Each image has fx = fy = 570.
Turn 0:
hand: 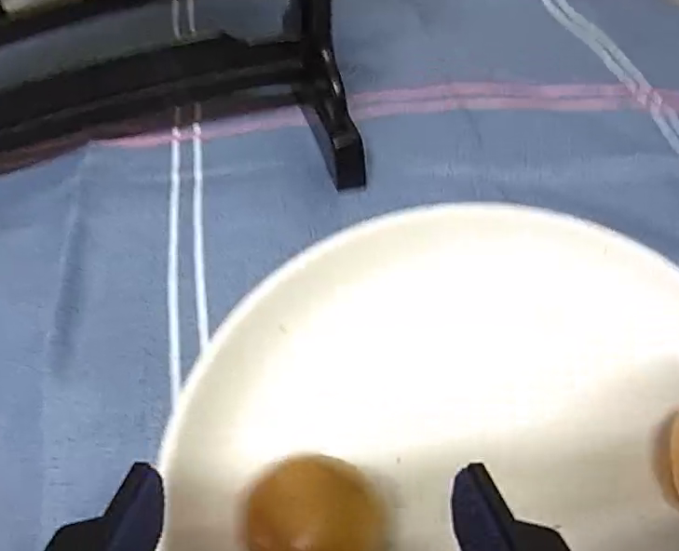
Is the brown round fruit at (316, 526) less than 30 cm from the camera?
yes
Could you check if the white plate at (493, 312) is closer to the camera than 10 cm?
no
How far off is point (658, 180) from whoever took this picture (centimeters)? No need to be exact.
30 cm
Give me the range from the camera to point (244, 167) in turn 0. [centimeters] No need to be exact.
32 cm
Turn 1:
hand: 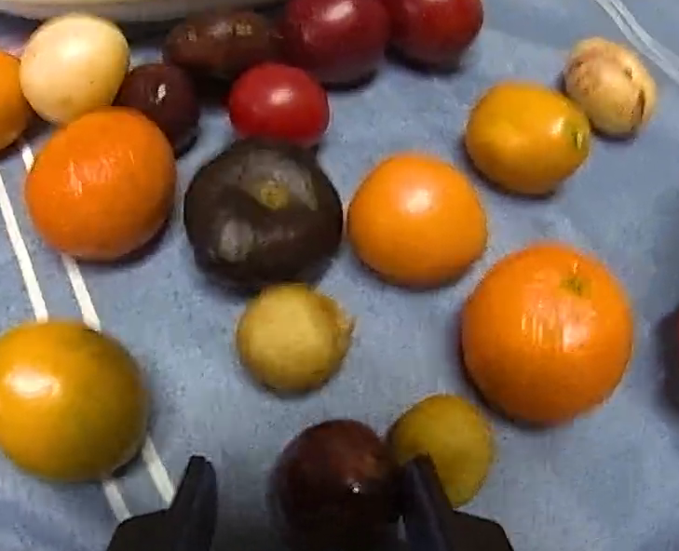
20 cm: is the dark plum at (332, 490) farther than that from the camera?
no
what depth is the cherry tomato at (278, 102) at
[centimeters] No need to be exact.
17 cm
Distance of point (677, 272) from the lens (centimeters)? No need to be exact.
18 cm
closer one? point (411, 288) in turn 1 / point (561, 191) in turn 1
point (411, 288) in turn 1
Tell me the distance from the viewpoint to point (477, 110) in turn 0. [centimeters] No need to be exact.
34 cm
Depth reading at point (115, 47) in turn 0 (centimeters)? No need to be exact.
40 cm
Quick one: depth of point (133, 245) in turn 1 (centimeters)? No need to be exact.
15 cm
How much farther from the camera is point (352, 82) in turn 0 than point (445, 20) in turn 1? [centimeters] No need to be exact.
17 cm
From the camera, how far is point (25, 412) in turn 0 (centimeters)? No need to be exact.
21 cm
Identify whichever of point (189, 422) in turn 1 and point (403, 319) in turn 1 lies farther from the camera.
point (403, 319) in turn 1
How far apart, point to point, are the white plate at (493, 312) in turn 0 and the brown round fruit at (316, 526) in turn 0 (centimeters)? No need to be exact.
12 cm
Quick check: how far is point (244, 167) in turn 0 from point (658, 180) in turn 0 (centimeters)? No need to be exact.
24 cm
